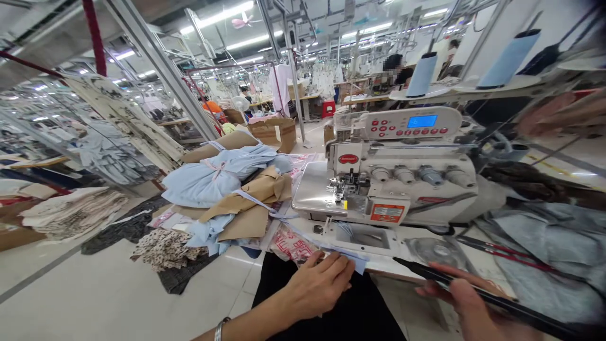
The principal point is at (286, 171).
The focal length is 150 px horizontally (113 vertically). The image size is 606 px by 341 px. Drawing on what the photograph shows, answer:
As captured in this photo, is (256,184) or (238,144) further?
(238,144)

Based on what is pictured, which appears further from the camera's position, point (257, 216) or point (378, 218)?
point (257, 216)

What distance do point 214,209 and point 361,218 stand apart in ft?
1.155

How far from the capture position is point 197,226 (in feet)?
1.122

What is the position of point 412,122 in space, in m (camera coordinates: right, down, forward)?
(0.228, -0.119, 0.270)

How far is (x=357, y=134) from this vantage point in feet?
0.879

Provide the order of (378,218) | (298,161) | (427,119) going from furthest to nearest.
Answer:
(298,161), (378,218), (427,119)

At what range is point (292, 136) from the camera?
222.5 centimetres

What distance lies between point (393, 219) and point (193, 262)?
144.1 cm

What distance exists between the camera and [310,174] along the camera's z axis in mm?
404

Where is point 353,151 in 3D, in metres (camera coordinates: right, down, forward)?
(0.116, -0.047, 0.263)

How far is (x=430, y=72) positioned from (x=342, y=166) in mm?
407

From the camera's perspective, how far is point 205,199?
444mm

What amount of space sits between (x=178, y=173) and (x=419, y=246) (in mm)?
691

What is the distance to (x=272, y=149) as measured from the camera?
2.140 feet

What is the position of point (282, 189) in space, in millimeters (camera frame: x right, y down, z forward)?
(-13, 68, 431)

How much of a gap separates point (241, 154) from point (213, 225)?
1.028ft

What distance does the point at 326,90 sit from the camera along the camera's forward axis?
3.586 m

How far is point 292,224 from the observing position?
0.388 meters

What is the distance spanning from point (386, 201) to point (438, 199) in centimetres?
9.1

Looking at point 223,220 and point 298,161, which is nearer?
point 223,220

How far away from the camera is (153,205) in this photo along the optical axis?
75.99 inches

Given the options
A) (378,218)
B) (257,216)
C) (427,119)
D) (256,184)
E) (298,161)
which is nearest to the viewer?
(427,119)
